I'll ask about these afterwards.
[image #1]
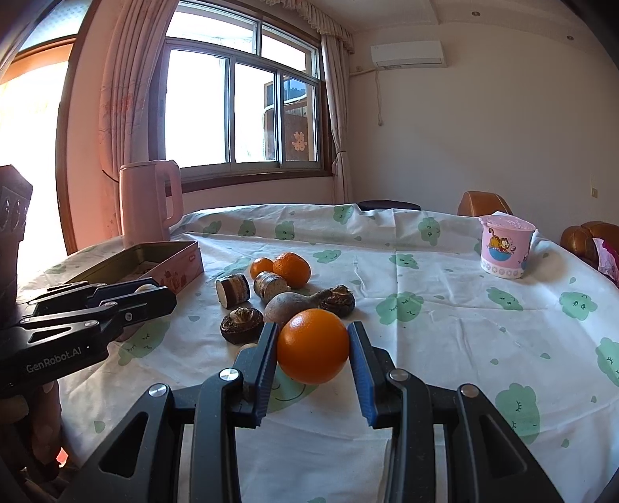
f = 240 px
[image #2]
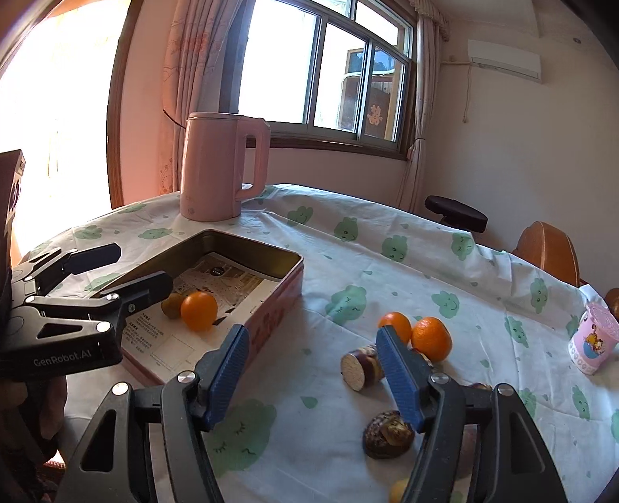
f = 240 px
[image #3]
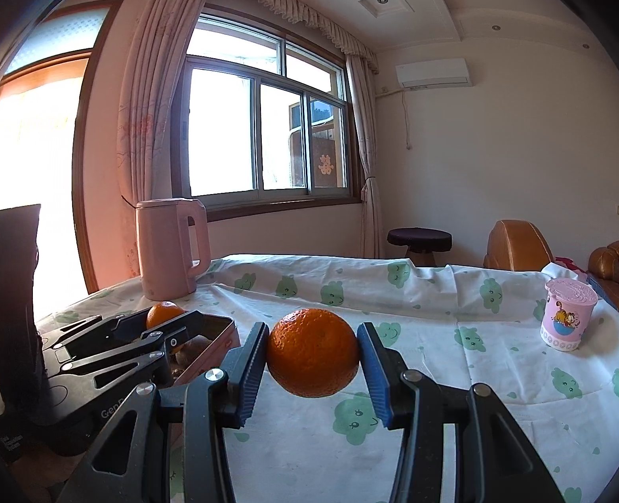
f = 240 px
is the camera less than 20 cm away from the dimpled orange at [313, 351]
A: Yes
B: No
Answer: A
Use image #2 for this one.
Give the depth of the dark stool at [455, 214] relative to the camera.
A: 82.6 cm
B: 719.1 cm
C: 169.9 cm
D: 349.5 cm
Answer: C
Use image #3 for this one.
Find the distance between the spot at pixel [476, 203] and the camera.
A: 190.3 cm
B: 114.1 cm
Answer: A
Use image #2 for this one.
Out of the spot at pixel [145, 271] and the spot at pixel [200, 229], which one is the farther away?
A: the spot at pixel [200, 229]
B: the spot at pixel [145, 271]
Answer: A
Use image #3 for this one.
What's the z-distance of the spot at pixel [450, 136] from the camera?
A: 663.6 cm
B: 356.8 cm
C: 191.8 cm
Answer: C
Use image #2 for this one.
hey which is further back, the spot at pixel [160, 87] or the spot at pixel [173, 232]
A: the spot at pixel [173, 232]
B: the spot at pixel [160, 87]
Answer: B
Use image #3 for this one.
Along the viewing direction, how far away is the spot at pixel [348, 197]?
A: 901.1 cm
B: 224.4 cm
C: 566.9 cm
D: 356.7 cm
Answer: B
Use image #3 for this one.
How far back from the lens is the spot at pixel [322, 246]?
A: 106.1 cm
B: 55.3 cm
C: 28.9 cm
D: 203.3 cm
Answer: D
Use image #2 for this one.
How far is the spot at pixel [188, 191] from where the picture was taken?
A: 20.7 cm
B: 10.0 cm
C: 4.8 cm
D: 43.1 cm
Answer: D
